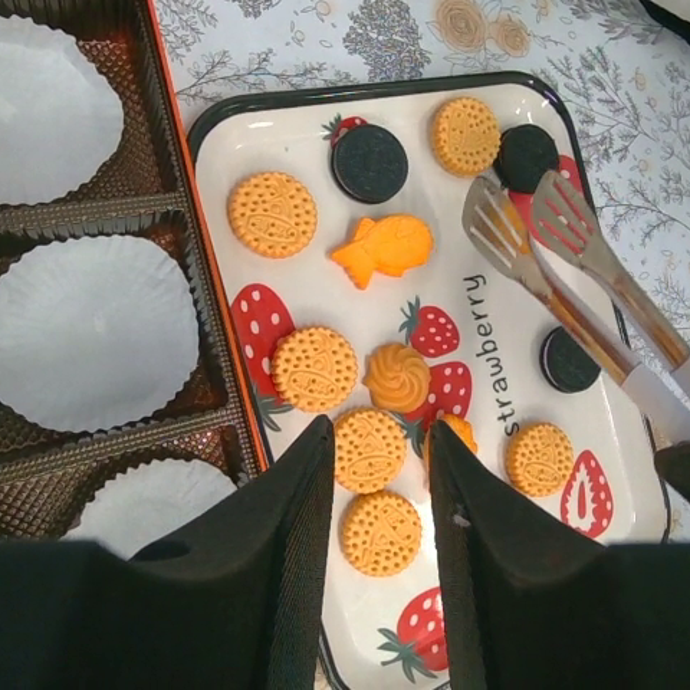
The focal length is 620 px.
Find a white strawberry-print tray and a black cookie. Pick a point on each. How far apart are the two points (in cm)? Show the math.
White strawberry-print tray: at (454, 309), depth ≈ 39.2 cm
Black cookie: at (365, 151), depth ≈ 36.6 cm
Gap in the image plane ≈ 10.7 cm
Depth gap = 39.2 - 36.6 = 2.6 cm
Total distance = √(gap in the image plane² + depth gap²) = √(10.7² + 2.6²) = 11.0 cm
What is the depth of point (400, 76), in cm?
39.1
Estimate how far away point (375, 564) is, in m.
0.349
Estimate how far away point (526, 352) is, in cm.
41.2
